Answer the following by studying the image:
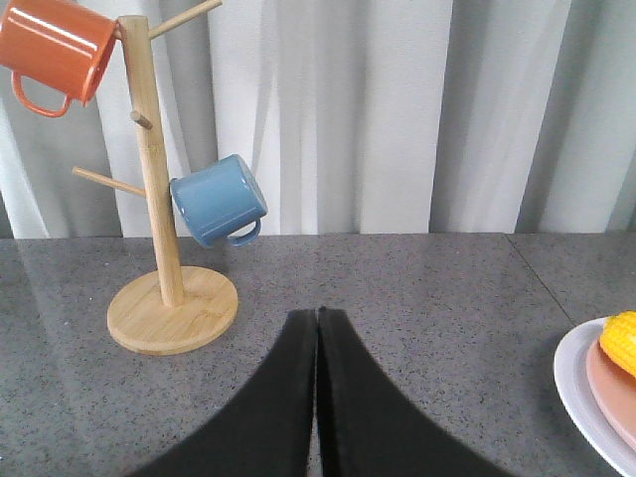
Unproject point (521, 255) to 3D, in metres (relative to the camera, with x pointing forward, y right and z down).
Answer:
(0.635, 0.266, 0.037)

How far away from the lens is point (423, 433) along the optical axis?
67 mm

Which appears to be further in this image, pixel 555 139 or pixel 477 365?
pixel 555 139

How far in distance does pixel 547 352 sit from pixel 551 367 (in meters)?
0.02

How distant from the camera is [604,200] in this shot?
0.67m

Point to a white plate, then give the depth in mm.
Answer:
(587,393), 398 mm

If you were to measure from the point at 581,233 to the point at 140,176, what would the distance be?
1.982 ft

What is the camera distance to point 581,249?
0.65 metres

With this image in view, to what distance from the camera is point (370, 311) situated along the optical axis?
533 mm

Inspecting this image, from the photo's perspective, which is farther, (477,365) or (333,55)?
(333,55)

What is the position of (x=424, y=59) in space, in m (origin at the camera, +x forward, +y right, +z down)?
(0.551, 0.123, -0.188)

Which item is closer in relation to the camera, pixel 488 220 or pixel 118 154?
pixel 118 154

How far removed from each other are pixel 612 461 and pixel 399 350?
192 millimetres

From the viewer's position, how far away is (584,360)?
0.43 metres

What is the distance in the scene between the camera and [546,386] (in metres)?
0.45

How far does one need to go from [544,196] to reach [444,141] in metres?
0.18

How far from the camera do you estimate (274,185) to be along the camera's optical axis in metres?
0.63

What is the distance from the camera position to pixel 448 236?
26.49 inches
